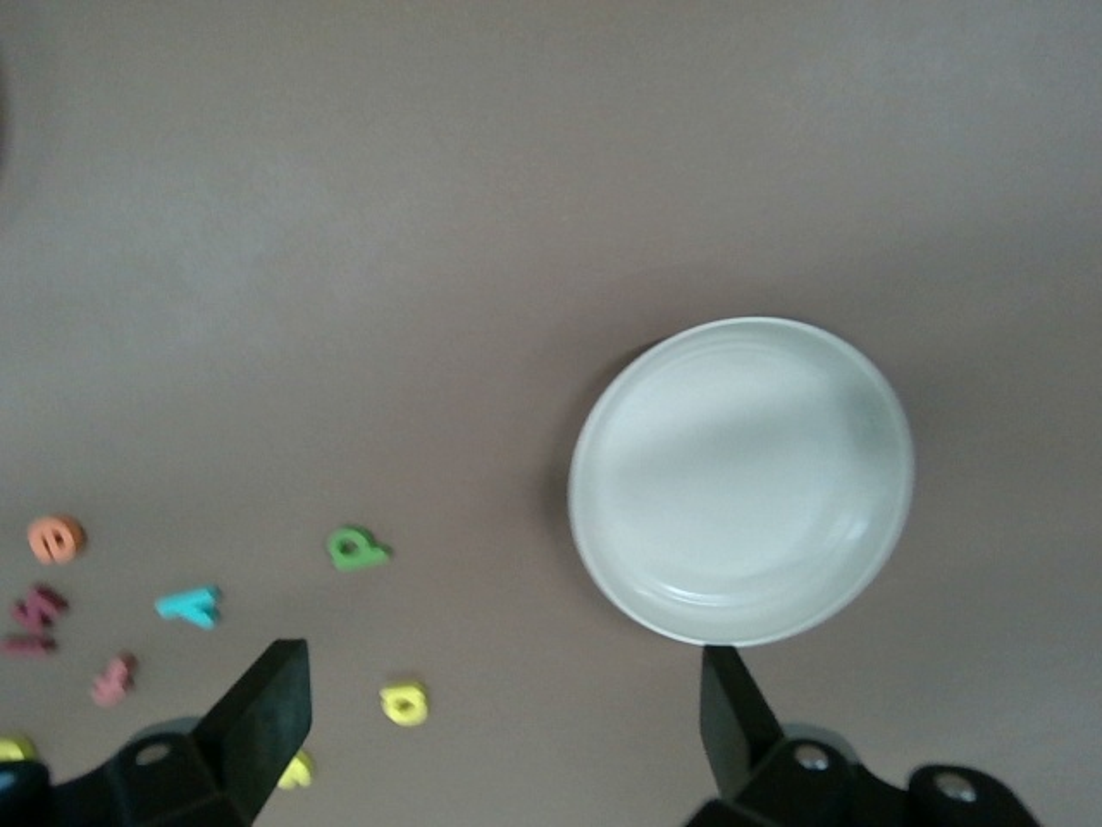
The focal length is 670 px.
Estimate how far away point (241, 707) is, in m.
0.120
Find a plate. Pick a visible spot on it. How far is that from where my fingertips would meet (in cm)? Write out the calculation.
Where the fingertips would meet: pixel (511, 658), depth ~ 16.4 cm
Plate: pixel (744, 464), depth ~ 39.9 cm
Forward = object depth - fingertip depth = 39.9 - 16.4 = 23.5 cm
Right of the fingertips ~ 12.4 cm
Down from the fingertips ~ -3.1 cm
Total distance = sqrt(forward**2 + right**2 + down**2) = sqrt(23.5**2 + 12.4**2 + (-3.1)**2) = 26.8 cm
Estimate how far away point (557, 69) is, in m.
0.352
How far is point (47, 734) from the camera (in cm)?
42.8
